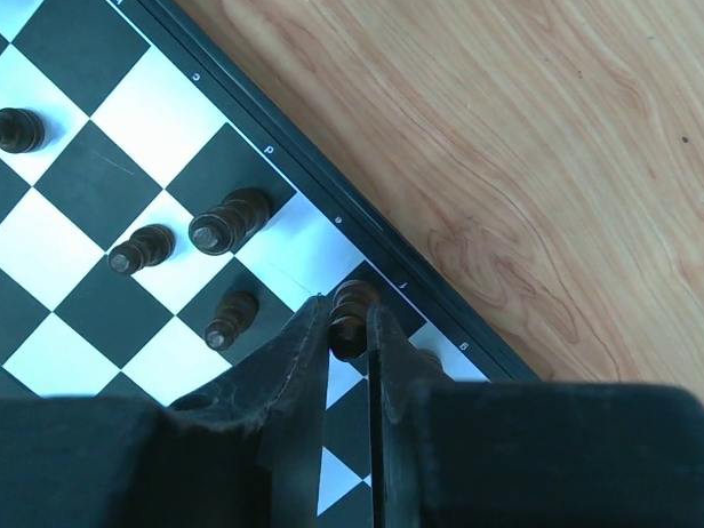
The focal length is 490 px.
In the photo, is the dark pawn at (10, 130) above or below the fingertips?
Above
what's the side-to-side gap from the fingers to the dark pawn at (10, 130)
Left by 0.12 meters
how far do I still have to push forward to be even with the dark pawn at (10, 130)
~0.06 meters
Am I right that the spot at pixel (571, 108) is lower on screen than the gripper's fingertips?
No
